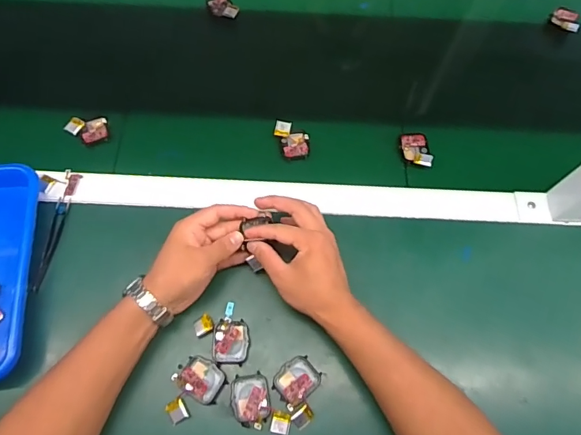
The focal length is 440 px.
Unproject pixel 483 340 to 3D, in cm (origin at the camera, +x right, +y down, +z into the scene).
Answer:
(21.6, 13.8, 49.8)

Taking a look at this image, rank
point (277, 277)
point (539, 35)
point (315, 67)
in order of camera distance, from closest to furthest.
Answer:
point (277, 277) → point (539, 35) → point (315, 67)

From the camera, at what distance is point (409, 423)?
0.400m

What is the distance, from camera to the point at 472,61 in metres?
0.839

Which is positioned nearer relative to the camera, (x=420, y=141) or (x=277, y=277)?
(x=277, y=277)

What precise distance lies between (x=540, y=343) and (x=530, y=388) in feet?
0.171

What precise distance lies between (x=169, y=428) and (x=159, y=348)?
80 mm

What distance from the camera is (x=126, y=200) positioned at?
0.554 m

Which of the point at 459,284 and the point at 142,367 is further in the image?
the point at 459,284

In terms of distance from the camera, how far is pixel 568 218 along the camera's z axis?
526 mm

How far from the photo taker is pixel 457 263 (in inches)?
20.96

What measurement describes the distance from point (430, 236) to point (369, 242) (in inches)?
2.95

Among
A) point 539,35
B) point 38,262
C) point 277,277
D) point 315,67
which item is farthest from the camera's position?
point 315,67

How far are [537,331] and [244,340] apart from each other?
1.072ft

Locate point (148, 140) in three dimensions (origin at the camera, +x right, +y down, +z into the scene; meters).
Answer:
(-0.189, -0.102, 0.581)

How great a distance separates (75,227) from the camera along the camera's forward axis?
0.531 metres

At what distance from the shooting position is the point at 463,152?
2.535ft

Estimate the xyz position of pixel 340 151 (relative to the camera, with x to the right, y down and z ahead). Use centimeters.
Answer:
(6.4, -8.5, 56.7)

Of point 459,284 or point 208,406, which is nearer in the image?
point 208,406

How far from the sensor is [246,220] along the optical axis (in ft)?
1.554

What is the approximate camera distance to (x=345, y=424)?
453 mm

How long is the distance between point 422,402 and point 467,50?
2.287ft

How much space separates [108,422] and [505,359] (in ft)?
1.389
